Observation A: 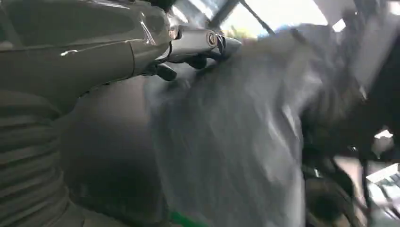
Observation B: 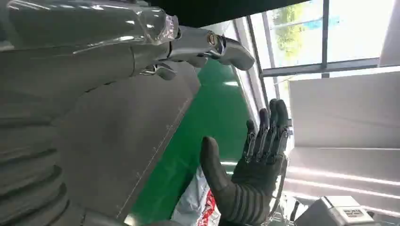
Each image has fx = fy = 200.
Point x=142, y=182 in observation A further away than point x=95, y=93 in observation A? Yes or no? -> No
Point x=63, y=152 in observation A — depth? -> About 24 cm from the camera.
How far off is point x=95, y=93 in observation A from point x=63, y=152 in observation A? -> Roughly 14 cm.
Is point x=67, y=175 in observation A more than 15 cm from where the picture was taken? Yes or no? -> Yes
